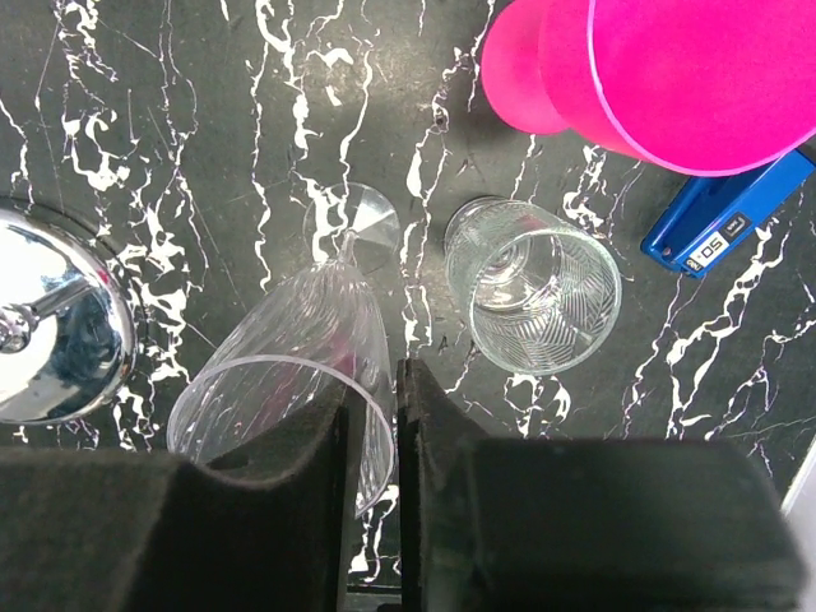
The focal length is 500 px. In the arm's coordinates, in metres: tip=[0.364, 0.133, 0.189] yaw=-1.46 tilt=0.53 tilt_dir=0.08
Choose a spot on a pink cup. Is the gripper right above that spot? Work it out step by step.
Pink cup: at (689, 77)
Where the gripper would land: (383, 242)
Error right in the image: about 0.113 m
Error up in the image: about 0.087 m
Image right, in the arm's axes = (cos(yaw), sin(yaw)) = (cos(-1.46), sin(-1.46)) = (0.111, -0.994)
Image up, in the arm's axes = (-sin(yaw), cos(yaw)) = (0.994, 0.111)
Move = error right * image right + error up * image up = 0.113 * (0.111, -0.994) + 0.087 * (0.994, 0.111) = (0.099, -0.103) m
Target = tip + move = (0.364, 0.133) + (0.099, -0.103) = (0.463, 0.030) m
Distance to move = sqrt(0.099^2 + (-0.103)^2) = 0.143 m
Lined up (within 0.02 m)? 0.143 >= 0.02, so no
